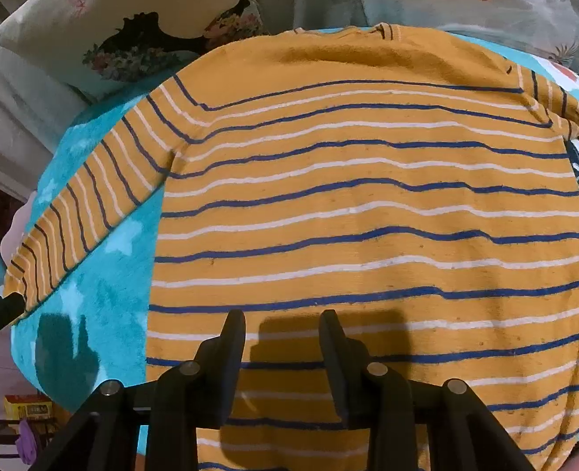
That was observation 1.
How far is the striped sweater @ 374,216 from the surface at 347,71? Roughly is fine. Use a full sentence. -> The distance separating the striped sweater @ 374,216 and the surface at 347,71 is roughly 17 centimeters.
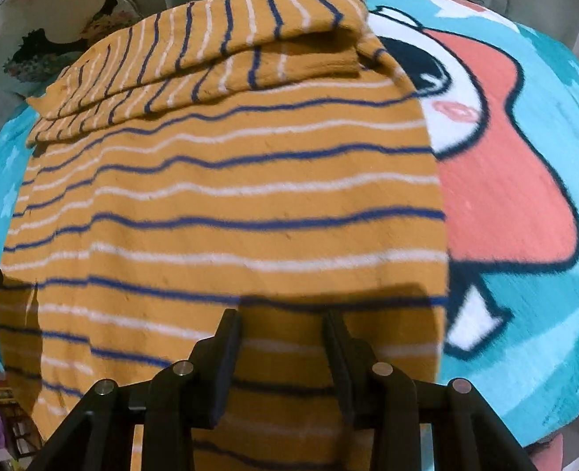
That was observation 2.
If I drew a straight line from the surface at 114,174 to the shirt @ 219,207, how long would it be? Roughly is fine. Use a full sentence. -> The segment joining the surface at 114,174 and the shirt @ 219,207 has a length of 9 centimeters.
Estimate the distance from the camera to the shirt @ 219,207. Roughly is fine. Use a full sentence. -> The image puts the shirt @ 219,207 at a depth of 14 centimeters.
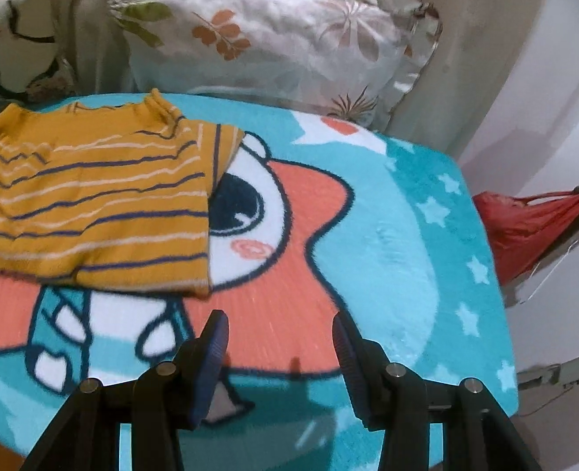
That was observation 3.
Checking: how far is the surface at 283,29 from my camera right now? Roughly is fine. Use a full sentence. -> The z-distance from the camera to the surface at 283,29 is 29 centimeters.
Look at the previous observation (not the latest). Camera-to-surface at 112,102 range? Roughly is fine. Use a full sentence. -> Measured from the camera, the surface at 112,102 is 19 centimeters away.
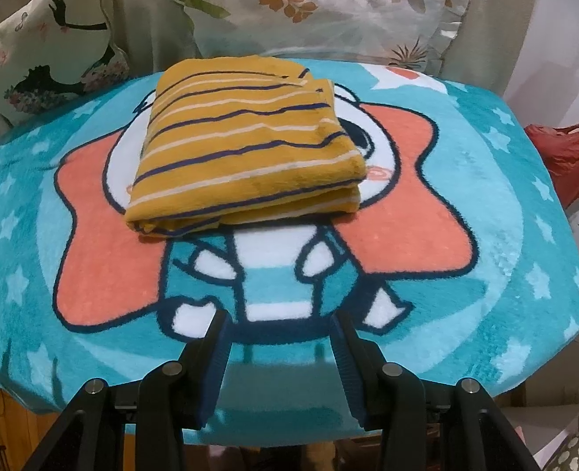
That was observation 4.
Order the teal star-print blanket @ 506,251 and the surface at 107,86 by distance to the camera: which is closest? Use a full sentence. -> Between the surface at 107,86 and the teal star-print blanket @ 506,251, the nearer to the camera turns out to be the teal star-print blanket @ 506,251.
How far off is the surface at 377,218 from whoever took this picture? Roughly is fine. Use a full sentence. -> From where the picture was taken, the surface at 377,218 is about 25 centimeters away.
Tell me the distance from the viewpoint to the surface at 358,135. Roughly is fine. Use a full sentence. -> The surface at 358,135 is at a depth of 30 centimeters.
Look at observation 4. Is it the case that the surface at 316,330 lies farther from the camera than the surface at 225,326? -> Yep
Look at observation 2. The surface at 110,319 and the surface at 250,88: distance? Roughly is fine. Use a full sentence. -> The surface at 250,88 lies at a distance from the surface at 110,319 of about 17 centimeters.
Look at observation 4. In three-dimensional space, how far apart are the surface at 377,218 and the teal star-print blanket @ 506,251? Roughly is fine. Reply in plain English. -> Straight-line distance, the surface at 377,218 to the teal star-print blanket @ 506,251: 17 centimeters.
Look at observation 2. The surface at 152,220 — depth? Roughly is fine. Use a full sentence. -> The depth of the surface at 152,220 is 15 centimeters.
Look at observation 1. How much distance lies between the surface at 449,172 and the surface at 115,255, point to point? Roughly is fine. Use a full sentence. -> In the real scene, the surface at 449,172 and the surface at 115,255 are separated by 31 centimeters, point to point.
